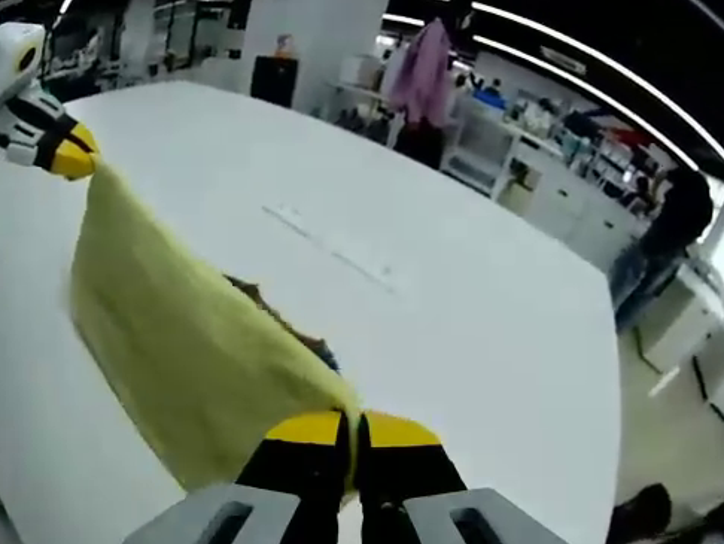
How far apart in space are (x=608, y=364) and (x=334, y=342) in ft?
1.642

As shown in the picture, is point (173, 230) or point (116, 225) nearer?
point (116, 225)

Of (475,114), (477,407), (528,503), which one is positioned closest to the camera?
(528,503)

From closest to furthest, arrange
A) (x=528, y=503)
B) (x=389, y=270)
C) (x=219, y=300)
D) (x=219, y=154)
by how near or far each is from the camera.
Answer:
(x=219, y=300) → (x=528, y=503) → (x=389, y=270) → (x=219, y=154)

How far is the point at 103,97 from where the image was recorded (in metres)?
1.006

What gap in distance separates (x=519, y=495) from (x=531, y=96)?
629.6 cm

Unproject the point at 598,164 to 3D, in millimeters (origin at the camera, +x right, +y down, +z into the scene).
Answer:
(3979, -1744, 3977)

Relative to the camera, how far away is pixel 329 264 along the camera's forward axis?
460mm

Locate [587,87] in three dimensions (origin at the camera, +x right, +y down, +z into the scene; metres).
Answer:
(4.040, -3.190, 3.787)

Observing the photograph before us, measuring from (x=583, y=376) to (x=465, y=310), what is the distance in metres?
0.237

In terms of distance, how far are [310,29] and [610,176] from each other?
4.881 m

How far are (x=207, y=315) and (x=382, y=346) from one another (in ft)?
0.857

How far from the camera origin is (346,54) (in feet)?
8.687

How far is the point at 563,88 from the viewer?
4.152 m

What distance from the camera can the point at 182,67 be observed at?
147.21 inches

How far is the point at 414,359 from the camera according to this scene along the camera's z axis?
36.3 centimetres

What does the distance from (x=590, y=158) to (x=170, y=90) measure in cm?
572.9

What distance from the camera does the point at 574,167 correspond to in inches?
169.30

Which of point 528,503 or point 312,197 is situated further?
point 312,197

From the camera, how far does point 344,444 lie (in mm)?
94

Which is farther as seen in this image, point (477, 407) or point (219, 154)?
point (219, 154)

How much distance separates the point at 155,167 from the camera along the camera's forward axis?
55.9cm

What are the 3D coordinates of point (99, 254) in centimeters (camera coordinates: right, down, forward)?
(-19.6, -1.2, 17.6)
